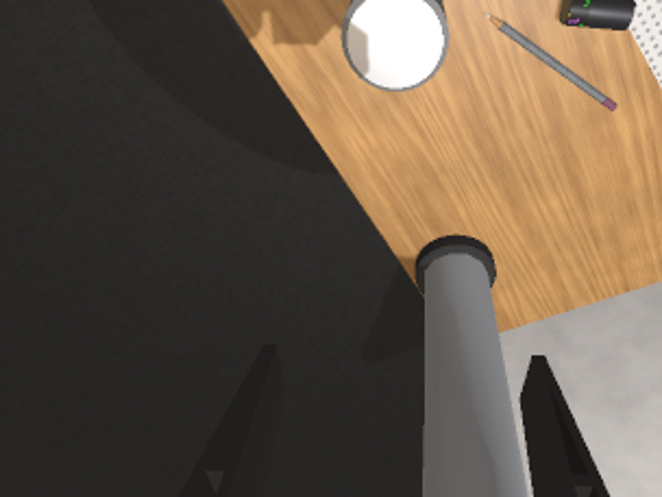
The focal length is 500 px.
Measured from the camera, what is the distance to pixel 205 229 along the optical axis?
4.565 ft

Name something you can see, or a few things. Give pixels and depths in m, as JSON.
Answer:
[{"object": "pencil", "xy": [552, 62], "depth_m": 0.388}, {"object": "can", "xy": [397, 25], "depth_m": 0.284}, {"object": "battery", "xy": [597, 9], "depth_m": 0.341}]

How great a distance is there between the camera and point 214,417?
1.968 m

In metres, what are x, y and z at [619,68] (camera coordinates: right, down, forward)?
(0.250, -0.155, 0.389)

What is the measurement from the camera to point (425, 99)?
43.4cm

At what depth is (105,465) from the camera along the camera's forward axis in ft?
7.453

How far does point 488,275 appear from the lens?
0.531 meters

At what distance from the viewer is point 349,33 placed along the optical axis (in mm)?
291

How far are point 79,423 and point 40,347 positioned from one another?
1.429 ft

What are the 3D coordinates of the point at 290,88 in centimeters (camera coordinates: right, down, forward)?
(-3.3, -14.4, 44.8)

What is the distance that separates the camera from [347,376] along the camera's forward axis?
68.04 inches

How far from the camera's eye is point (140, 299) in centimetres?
159.9
